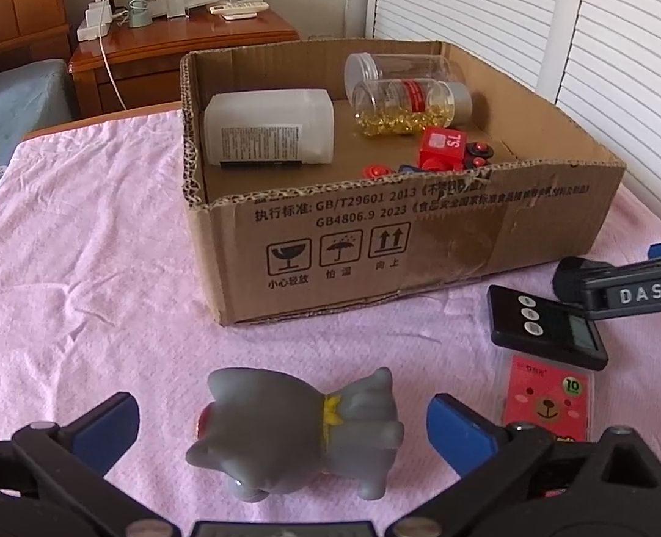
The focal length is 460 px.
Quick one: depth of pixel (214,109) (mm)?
The camera is 274 mm from pixel (214,109).
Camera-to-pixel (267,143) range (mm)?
The camera is 282 mm from pixel (267,143).
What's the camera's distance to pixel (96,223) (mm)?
The camera is 279 mm from pixel (96,223).
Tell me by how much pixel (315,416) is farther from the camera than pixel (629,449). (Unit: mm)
The gap is 63 mm.
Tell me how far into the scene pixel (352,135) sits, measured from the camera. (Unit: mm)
Estimated at 351 mm.
